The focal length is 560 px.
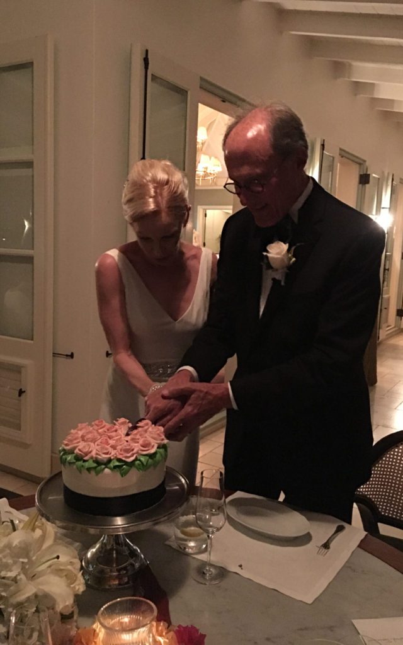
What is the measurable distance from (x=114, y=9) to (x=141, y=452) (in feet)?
7.71

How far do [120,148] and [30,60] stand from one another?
1.99 feet

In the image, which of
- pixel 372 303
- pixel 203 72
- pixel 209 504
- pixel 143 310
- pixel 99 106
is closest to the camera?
pixel 209 504

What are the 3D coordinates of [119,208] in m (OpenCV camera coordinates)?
(-0.42, -0.59, 2.86)

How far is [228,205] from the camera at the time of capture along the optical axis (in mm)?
6203

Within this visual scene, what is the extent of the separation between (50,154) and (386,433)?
10.2ft

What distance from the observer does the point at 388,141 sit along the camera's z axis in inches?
295

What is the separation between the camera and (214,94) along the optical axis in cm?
351

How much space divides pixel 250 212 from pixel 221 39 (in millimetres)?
2375

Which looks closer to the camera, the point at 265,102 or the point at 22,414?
the point at 265,102

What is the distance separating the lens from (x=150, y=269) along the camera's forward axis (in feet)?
6.28

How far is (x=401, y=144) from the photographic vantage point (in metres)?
8.09

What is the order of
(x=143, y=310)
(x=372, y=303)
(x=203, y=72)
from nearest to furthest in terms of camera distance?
(x=372, y=303) → (x=143, y=310) → (x=203, y=72)

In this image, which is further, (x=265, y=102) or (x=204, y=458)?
(x=204, y=458)

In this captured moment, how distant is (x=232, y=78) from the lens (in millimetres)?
3645

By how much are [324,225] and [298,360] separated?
360 mm

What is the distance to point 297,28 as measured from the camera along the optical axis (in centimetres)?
408

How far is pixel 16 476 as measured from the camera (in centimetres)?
316

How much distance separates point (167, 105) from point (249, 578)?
2658mm

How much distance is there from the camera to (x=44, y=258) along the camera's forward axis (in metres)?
2.86

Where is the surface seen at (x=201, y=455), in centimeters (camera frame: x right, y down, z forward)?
(0, 86, 360)

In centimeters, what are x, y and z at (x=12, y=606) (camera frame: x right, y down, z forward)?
(-24, 36, 71)

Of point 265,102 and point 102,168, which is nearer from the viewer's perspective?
point 265,102
